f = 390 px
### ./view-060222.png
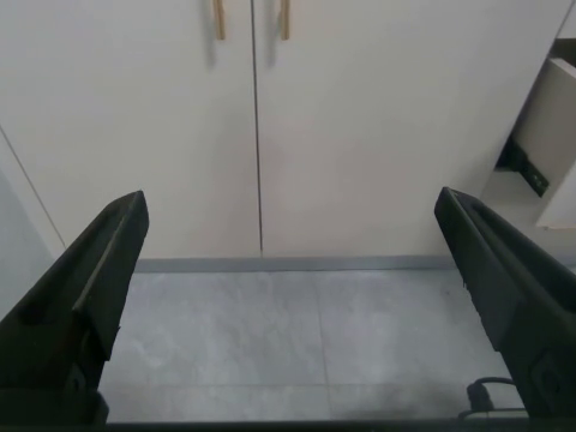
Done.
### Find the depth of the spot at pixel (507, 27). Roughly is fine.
22 inches

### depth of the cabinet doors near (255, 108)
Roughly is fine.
24 inches

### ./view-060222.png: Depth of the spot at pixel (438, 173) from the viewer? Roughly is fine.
29 inches

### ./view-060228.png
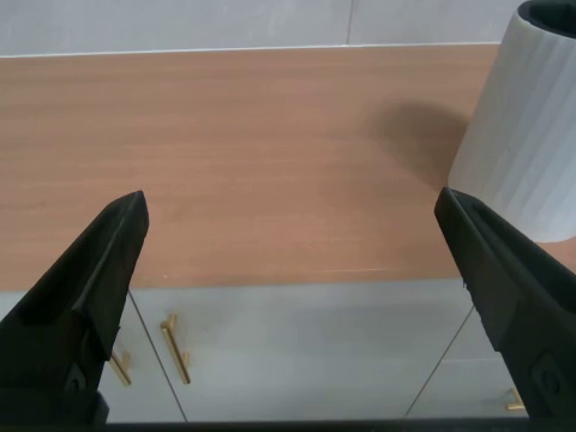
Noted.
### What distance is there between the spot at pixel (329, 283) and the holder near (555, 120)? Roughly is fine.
10 inches

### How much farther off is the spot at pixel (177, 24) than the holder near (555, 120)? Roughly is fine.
17 inches

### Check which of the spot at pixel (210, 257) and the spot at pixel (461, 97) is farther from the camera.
the spot at pixel (461, 97)

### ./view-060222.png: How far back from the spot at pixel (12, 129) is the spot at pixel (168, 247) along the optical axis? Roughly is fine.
9 inches

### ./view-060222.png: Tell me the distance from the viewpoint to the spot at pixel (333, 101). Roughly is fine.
24 inches

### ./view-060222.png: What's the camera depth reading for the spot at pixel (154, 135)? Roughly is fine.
25 inches

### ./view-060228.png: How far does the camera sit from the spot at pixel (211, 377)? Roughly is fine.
23 inches

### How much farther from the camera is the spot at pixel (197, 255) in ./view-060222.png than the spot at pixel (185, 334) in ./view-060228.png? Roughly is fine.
14 inches

